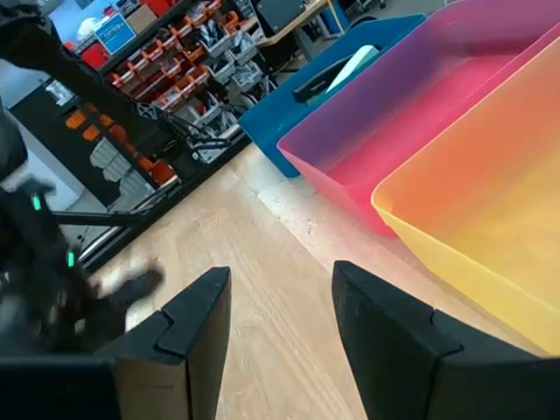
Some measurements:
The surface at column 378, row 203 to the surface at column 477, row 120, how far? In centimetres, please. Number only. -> 9
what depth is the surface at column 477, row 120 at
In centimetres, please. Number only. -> 27
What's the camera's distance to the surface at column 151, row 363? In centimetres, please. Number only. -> 4
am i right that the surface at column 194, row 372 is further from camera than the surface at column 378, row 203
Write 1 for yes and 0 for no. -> 0
